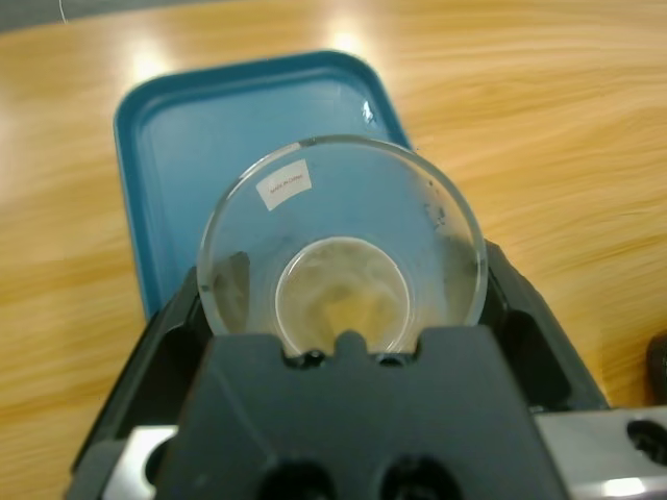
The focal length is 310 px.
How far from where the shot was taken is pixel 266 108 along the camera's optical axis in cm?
20.7

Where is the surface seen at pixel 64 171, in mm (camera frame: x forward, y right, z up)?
(180, -163, 58)

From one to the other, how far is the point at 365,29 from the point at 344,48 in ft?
0.09

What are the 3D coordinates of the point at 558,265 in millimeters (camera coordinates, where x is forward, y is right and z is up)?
(198, 140, 3)

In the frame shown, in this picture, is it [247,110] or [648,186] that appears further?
[648,186]

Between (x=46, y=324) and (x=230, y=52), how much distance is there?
207mm

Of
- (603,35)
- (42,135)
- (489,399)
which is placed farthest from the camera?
(603,35)

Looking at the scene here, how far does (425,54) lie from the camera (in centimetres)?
24.0

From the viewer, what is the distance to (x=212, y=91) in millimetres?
204

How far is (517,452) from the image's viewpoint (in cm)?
4.1

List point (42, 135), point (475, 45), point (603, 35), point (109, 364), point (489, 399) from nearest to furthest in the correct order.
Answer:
point (489, 399) → point (109, 364) → point (42, 135) → point (475, 45) → point (603, 35)

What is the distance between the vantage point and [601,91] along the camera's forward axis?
252 millimetres

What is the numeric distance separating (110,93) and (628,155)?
0.38m

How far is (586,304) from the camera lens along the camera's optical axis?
7.57 inches

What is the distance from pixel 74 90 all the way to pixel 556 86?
35.3cm

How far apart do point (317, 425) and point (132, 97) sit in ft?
0.75

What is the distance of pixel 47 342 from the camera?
15.3 centimetres

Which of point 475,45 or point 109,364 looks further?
point 475,45

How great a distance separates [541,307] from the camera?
8.0 centimetres

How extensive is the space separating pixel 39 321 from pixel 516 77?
0.36 metres

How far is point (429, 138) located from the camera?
217mm

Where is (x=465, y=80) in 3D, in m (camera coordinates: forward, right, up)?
(0.237, 0.096, 0.145)
